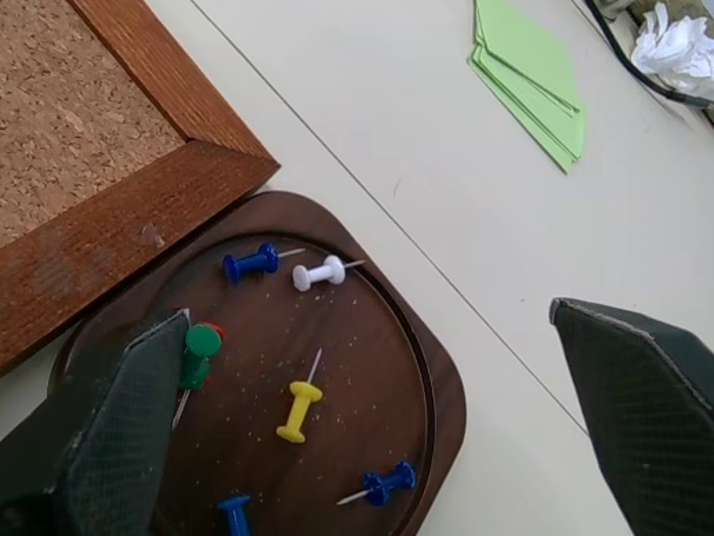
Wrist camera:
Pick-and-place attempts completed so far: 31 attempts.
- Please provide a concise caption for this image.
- Colourful pushpins on a dark brown tray
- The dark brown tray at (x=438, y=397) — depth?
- 0.175 m
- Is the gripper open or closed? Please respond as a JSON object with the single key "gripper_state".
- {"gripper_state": "open"}
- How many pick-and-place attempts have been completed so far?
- A total of 31 attempts have been completed so far.
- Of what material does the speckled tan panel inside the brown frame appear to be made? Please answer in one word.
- Cork
